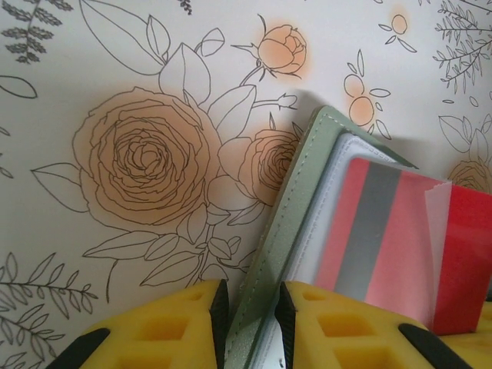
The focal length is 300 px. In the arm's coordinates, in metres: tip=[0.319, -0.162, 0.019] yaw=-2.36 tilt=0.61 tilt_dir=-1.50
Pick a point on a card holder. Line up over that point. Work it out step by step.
Card holder: at (292, 208)
Where the gripper would land: (253, 294)
Error right in the picture ≈ 0.013 m
Error up in the picture ≈ 0.027 m
Picture right, in the arm's axes = (cos(yaw), sin(yaw)) = (cos(-2.36), sin(-2.36)) = (-0.710, -0.704)
Picture up, in the arm's axes = (-sin(yaw), cos(yaw)) = (0.704, -0.710)
Move = error right * picture right + error up * picture up = 0.013 * (-0.710, -0.704) + 0.027 * (0.704, -0.710) = (0.010, -0.028) m
Goal = tip + move = (0.319, -0.162) + (0.010, -0.028) = (0.329, -0.190) m
Distance to move = sqrt(0.010^2 + (-0.028)^2) = 0.030 m
Lined up to begin with (within 0.02 m)? 0.030 >= 0.02, so no
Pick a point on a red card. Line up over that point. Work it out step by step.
Red card: at (400, 246)
Where the gripper would land: (253, 294)
Error right in the picture ≈ 0.048 m
Error up in the picture ≈ 0.013 m
Picture right, in the arm's axes = (cos(yaw), sin(yaw)) = (cos(-2.36), sin(-2.36)) = (-0.710, -0.704)
Picture up, in the arm's axes = (-sin(yaw), cos(yaw)) = (0.704, -0.710)
Move = error right * picture right + error up * picture up = 0.048 * (-0.710, -0.704) + 0.013 * (0.704, -0.710) = (-0.025, -0.043) m
Goal = tip + move = (0.319, -0.162) + (-0.025, -0.043) = (0.294, -0.205) m
Distance to move = sqrt((-0.025)^2 + (-0.043)^2) = 0.050 m
Lined up to begin with (within 0.02 m)? 0.050 >= 0.02, so no
